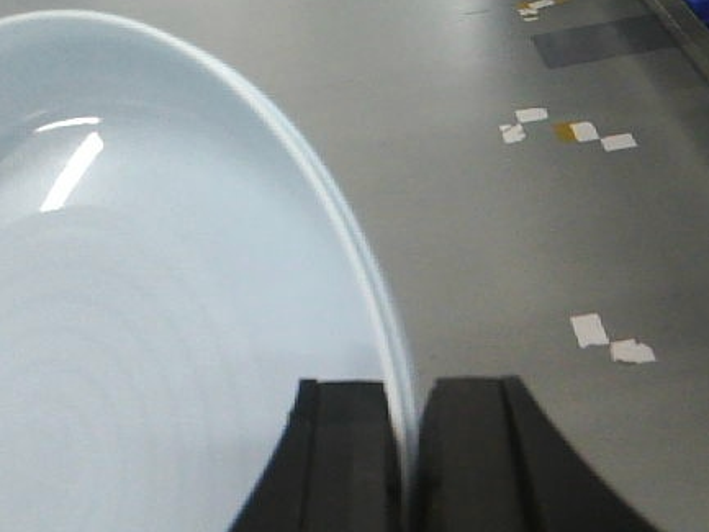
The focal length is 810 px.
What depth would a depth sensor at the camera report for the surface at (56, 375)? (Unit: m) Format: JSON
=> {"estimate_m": 0.169}
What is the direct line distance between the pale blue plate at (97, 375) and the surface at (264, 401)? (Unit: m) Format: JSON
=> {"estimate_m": 0.038}
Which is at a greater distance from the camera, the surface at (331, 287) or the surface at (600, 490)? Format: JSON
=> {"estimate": "surface at (331, 287)"}
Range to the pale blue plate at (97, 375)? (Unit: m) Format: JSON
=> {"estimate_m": 0.165}
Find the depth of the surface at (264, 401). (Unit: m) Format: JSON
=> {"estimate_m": 0.150}
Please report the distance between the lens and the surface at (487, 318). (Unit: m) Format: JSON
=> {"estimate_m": 1.442}
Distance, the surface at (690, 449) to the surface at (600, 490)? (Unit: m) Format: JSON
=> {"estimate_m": 1.226}
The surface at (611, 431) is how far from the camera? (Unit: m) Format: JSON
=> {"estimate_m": 1.235}
